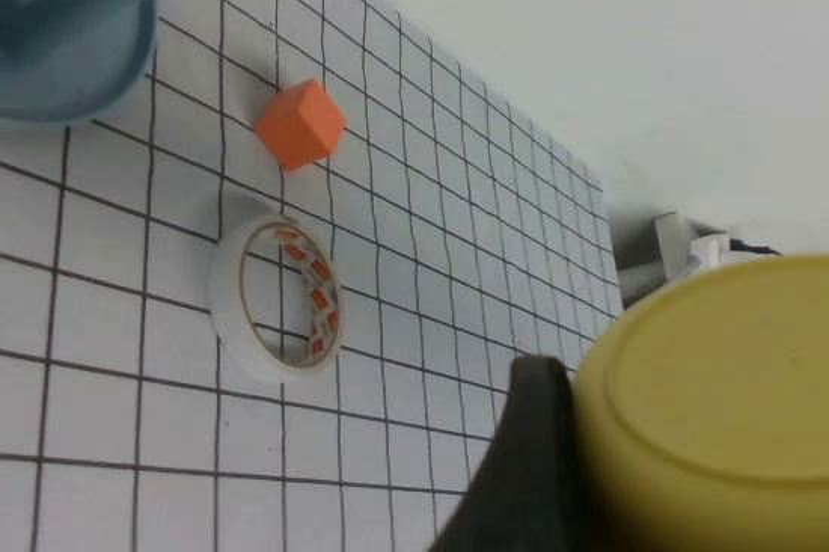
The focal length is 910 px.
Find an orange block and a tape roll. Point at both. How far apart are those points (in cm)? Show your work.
Orange block: at (299, 125), depth ≈ 53.6 cm
Tape roll: at (232, 317), depth ≈ 46.3 cm
Offset in the image plane ≈ 10.4 cm
Depth offset = 53.6 - 46.3 = 7.3 cm
Straight-line distance = √(offset in the image plane² + depth offset²) = √(10.4² + 7.3²) = 12.7 cm
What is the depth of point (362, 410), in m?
0.550
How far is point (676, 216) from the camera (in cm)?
119.3
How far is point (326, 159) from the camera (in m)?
0.598
